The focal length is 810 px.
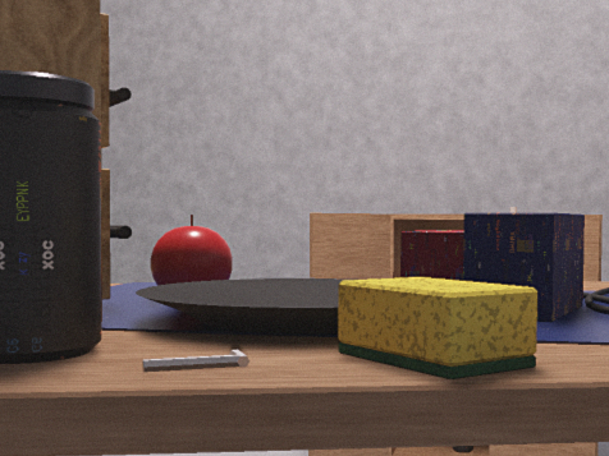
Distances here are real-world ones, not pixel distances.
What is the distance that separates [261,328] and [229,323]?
0.022 meters

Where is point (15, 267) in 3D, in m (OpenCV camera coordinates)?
(-0.145, 0.020, 0.411)

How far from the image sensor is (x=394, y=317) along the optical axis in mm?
406

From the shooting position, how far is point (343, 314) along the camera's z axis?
1.457 feet

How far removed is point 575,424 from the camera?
36.4cm

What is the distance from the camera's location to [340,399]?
356 mm

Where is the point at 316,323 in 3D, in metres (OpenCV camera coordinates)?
(0.008, 0.060, 0.500)

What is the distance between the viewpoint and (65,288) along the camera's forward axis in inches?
16.70

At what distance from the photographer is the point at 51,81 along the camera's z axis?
422mm

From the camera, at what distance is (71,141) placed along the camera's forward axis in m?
0.426

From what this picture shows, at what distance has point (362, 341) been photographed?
0.429 metres
